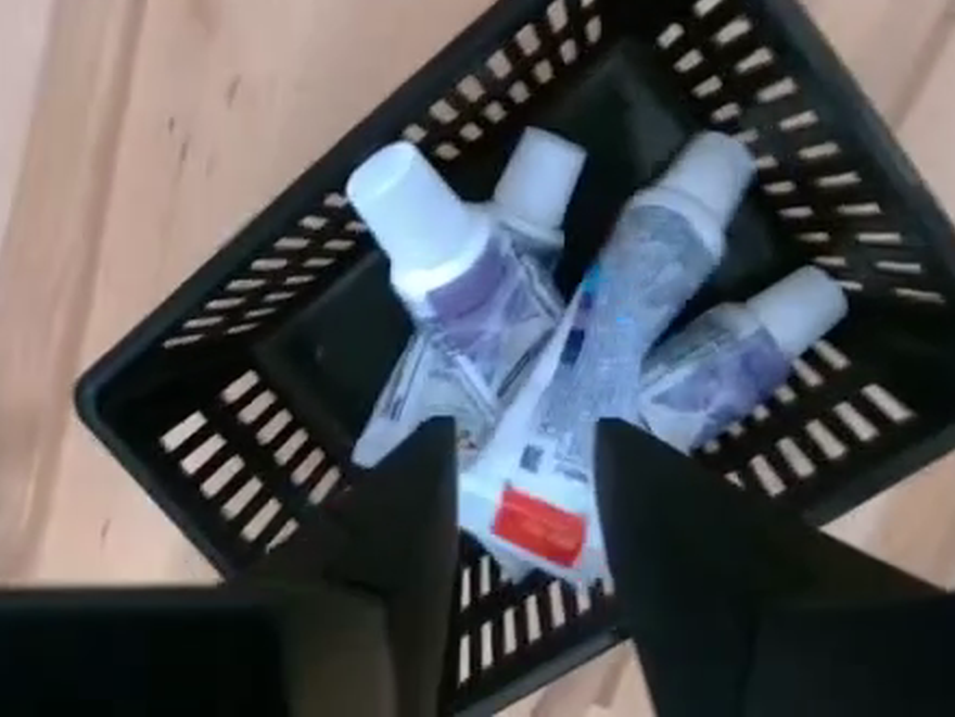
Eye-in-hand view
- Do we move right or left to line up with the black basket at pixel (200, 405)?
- Left!
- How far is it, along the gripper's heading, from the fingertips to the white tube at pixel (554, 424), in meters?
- About 0.042 meters.
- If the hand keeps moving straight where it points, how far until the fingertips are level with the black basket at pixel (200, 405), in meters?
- 0.052 meters forward.
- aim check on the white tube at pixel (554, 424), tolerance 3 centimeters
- Yep
